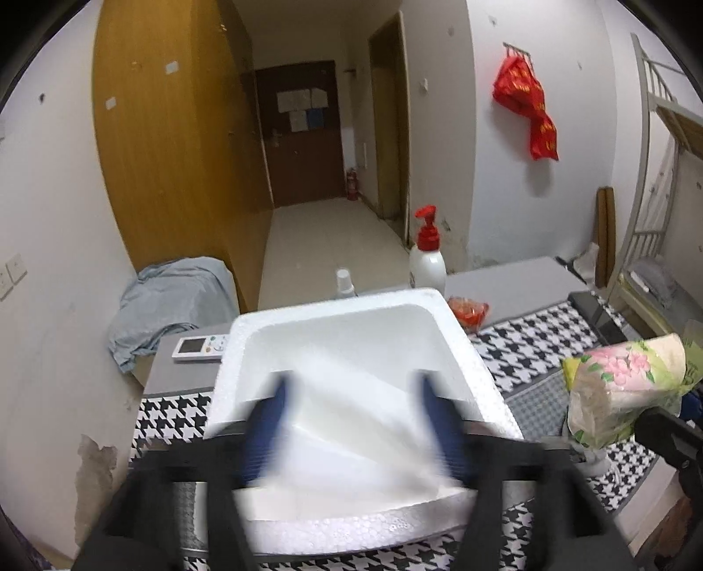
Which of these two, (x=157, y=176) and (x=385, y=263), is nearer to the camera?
(x=157, y=176)

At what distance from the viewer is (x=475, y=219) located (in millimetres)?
1310

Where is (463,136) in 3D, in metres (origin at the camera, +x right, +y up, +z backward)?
(0.573, 0.882, -1.126)

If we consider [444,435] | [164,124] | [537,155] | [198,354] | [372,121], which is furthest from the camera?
[372,121]

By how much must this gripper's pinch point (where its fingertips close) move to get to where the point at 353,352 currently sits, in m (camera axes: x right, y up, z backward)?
(0.001, -0.006, -0.099)

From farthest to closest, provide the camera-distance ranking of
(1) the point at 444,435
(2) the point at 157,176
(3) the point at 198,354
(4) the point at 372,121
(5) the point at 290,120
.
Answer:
(5) the point at 290,120 → (4) the point at 372,121 → (2) the point at 157,176 → (3) the point at 198,354 → (1) the point at 444,435

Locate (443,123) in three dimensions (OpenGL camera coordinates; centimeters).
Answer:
(52.2, 105.1, -123.8)

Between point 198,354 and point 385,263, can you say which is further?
point 385,263

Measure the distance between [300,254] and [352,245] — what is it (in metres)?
0.469

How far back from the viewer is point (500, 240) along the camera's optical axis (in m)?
1.422

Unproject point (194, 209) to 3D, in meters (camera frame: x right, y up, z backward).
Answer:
(-0.760, 0.460, -1.074)

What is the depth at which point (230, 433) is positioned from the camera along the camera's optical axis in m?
0.071

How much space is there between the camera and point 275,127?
9.433ft

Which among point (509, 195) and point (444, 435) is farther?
point (509, 195)

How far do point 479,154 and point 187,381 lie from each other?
1438 millimetres

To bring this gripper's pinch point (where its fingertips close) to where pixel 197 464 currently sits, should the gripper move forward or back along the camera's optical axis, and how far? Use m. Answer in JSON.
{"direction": "back", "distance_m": 0.074}

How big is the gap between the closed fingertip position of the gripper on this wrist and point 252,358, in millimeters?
98

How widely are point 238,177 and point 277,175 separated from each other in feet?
6.212

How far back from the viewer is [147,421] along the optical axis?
292mm

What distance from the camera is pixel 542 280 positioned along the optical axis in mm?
498

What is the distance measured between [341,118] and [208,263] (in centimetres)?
297.7

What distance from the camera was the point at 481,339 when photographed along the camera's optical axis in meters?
0.384

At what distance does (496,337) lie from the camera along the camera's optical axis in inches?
15.09

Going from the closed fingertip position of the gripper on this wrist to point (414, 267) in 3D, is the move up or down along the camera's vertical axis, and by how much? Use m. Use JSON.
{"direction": "up", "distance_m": 0.082}

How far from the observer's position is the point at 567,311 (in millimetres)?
411

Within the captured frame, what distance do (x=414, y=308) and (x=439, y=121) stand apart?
160.4 centimetres

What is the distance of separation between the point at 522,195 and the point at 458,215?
1.393ft
